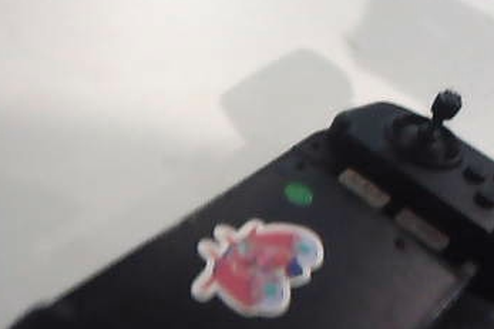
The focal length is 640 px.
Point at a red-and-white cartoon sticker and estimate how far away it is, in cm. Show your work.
Location: (262, 259)
Endpoints: (204, 259), (310, 276)
Apparent size = sqrt((310 - 204)^2 + (276 - 259)^2) = 107 px
Real size: about 3.5 cm
Depth = focal length * real size / apparent size = 640 * 3.5 / 107 = 20.9 cm
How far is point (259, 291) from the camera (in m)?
0.200
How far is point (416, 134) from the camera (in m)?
0.250
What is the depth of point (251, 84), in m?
0.307
